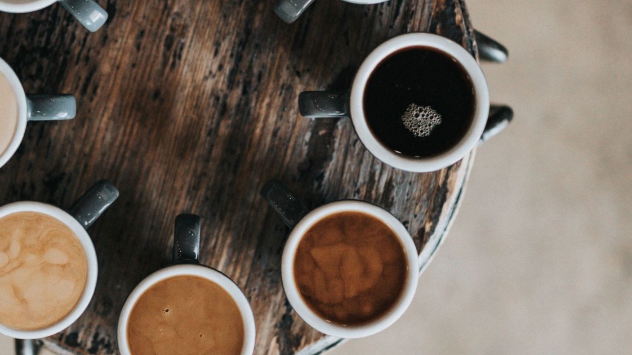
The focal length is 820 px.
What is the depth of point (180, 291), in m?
0.521
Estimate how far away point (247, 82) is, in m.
0.563
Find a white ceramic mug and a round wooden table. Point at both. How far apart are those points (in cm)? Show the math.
White ceramic mug: pixel (358, 115), depth ≈ 49.8 cm
Round wooden table: pixel (190, 90), depth ≈ 56.4 cm
Difference in the image plane ≈ 10.3 cm
Depth difference = 56.4 - 49.8 = 6.6 cm
Total distance = √(difference in the image plane² + depth difference²) = √(10.3² + 6.6²) = 12.2 cm
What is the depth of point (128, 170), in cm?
56.0
